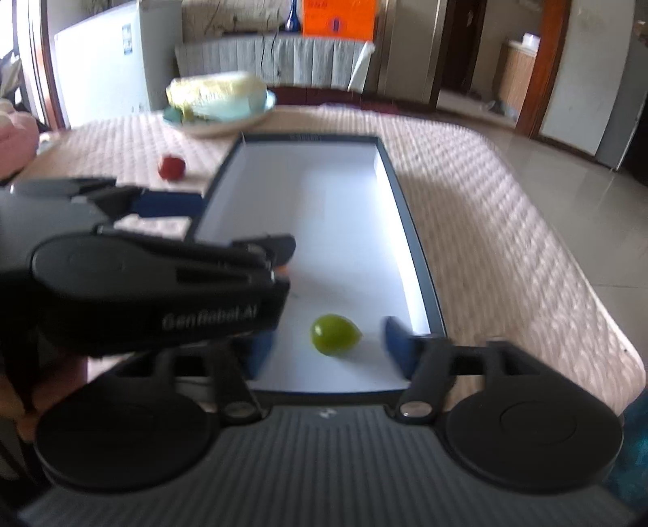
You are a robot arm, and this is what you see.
In camera coordinates, the spot at pixel (517, 282) has a depth of 0.246 metres.
Measured from the camera, the farther of the spot at pixel (448, 297) and the spot at pixel (106, 193) is the spot at pixel (448, 297).
The z-distance from the camera to the spot at pixel (298, 252) is 0.256 metres.
Between the spot at pixel (298, 252) and the spot at pixel (526, 129), the distance is 2.710 metres.
The spot at pixel (425, 392) has a depth from the camera of 0.062 metres.
The depth of the spot at pixel (450, 320) is 0.215 metres.
The distance between the lens and the spot at pixel (526, 129) is 2.052 metres.
The direct distance between the spot at pixel (517, 282) and the spot at pixel (106, 193) works out to 0.329 metres.
